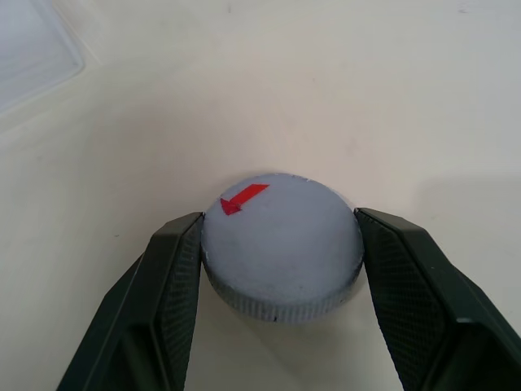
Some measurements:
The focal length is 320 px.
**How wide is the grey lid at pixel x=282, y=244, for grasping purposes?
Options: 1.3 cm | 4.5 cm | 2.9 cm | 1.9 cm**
4.5 cm

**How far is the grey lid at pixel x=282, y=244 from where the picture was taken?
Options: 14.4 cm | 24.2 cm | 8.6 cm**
8.6 cm

